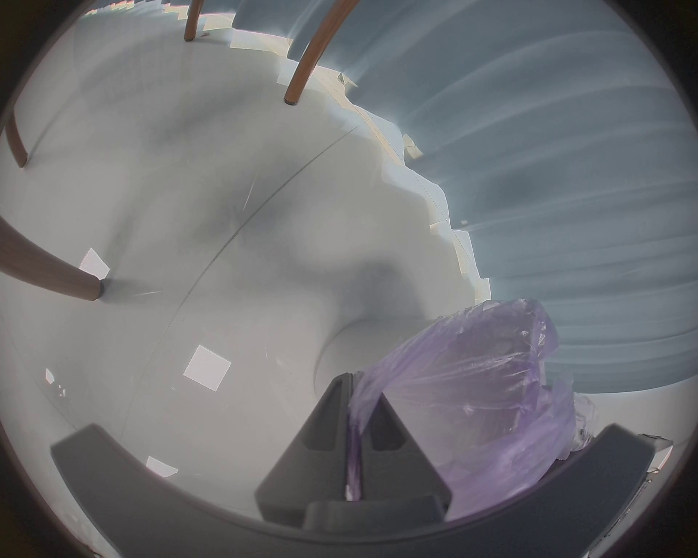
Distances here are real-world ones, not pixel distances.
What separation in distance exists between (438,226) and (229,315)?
53.0 cm

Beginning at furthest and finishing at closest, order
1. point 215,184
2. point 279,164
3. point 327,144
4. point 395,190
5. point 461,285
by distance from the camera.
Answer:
point 461,285 > point 395,190 > point 327,144 > point 279,164 > point 215,184

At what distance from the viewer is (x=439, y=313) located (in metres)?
0.47

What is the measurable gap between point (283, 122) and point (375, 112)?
0.22 m

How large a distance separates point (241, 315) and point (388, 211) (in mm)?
328

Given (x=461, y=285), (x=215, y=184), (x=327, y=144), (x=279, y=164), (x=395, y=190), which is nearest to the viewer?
(x=215, y=184)

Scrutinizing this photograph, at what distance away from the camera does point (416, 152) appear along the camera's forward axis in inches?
13.75

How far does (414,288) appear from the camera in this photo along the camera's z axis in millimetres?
405

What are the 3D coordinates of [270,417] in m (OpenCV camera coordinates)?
(-0.101, 0.181, 0.199)

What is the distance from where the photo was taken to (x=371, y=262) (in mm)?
334

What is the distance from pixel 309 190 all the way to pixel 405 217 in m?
0.23

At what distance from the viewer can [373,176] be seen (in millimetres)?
366

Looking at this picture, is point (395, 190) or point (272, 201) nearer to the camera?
point (272, 201)

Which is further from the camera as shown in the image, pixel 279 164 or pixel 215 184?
pixel 279 164

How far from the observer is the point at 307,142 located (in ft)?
0.92

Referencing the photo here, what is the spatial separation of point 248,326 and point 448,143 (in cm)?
45.7

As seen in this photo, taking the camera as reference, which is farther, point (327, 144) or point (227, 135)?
point (327, 144)

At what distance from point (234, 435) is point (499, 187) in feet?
2.21

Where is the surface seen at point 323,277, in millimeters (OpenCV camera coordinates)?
(-37, -1, 275)

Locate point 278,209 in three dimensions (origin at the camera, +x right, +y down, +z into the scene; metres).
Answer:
(-0.097, -0.097, 0.243)

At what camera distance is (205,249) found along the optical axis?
185 mm

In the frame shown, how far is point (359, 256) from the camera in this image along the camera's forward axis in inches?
12.58

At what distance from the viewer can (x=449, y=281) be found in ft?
1.63
